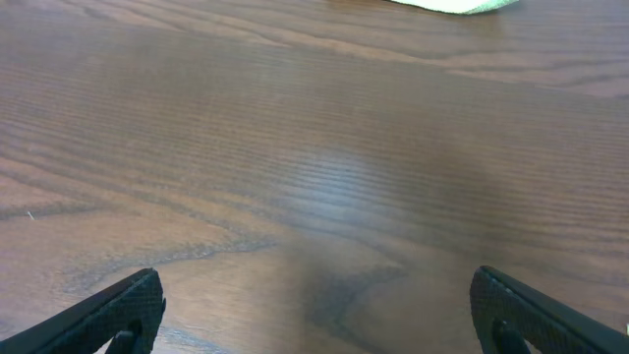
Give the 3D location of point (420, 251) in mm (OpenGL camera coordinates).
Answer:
(67, -47, -197)

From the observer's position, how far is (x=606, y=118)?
0.258m

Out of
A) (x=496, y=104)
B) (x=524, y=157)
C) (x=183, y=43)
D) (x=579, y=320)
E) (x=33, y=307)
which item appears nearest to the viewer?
(x=579, y=320)

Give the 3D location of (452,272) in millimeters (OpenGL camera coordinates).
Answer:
(85, -58, -191)

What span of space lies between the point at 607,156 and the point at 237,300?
285mm

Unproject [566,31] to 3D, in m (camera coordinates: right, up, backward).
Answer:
(0.254, 0.143, -0.315)

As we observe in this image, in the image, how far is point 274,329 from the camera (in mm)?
172

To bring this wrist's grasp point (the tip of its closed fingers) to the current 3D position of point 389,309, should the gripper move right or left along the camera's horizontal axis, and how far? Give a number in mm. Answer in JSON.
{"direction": "right", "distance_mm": 44}

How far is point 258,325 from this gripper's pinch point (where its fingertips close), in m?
0.095

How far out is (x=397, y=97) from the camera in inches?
10.29

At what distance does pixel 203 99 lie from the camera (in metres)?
0.252

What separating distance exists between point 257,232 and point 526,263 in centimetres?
16.7

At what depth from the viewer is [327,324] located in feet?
0.570

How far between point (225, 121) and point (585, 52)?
1.109ft

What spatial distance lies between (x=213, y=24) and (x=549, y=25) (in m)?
0.335

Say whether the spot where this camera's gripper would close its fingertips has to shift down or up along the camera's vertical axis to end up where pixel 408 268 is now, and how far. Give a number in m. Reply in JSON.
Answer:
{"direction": "down", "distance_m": 0.021}

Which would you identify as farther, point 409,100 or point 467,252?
point 409,100

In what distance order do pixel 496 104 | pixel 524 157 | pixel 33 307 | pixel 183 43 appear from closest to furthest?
pixel 33 307 < pixel 524 157 < pixel 496 104 < pixel 183 43

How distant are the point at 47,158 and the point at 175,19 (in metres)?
0.170

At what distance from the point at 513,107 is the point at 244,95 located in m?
0.220

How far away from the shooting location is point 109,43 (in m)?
0.282

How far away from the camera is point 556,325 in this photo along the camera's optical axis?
0.063 m

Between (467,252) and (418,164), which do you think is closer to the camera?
(467,252)

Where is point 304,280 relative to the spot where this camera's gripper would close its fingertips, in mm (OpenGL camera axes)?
(-4, -26, -90)

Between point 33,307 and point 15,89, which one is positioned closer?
point 33,307

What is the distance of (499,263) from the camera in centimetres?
19.4

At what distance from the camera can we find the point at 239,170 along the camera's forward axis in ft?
0.725
